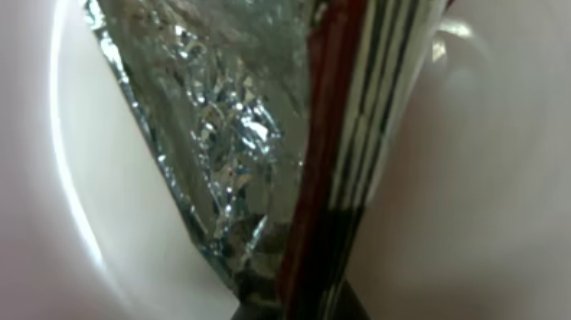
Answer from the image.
**What's the move from fingertips to the round white plate at (561, 245), per gripper axis? Reply in plain English.**
2.1 inches right, 0.1 inches up and 0.1 inches forward in the gripper frame.

